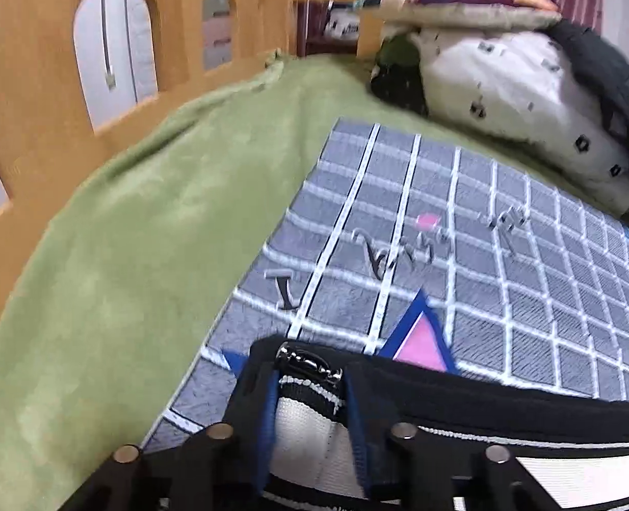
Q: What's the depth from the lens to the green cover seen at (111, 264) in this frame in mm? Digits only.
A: 182
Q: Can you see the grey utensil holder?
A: no
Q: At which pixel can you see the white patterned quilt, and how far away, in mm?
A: (519, 85), 315 mm
